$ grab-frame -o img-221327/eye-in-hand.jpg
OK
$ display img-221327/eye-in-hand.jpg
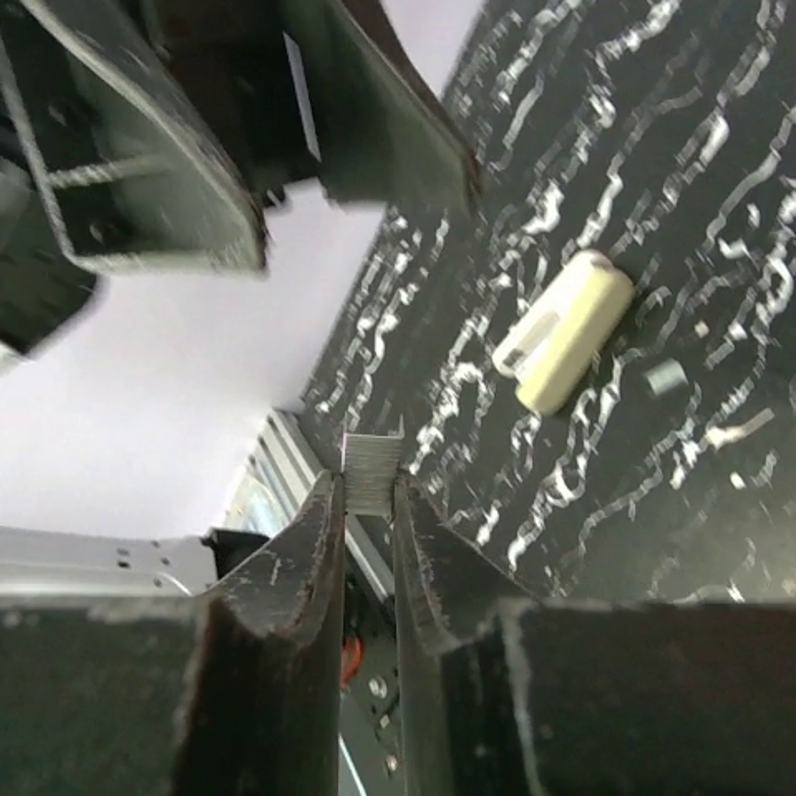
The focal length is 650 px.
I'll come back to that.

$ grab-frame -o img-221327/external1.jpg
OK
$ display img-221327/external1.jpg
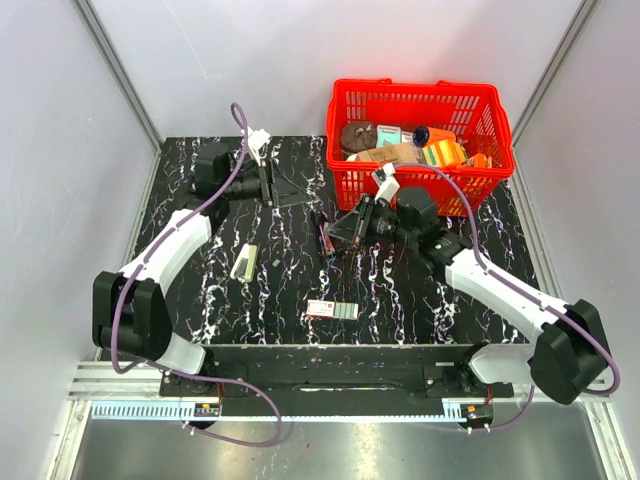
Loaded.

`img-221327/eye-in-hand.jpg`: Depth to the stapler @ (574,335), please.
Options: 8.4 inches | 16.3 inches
16.3 inches

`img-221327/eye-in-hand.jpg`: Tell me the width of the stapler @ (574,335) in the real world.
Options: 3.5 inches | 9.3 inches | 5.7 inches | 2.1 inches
2.1 inches

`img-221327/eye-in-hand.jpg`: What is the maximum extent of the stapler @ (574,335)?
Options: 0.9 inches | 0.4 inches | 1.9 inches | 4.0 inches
4.0 inches

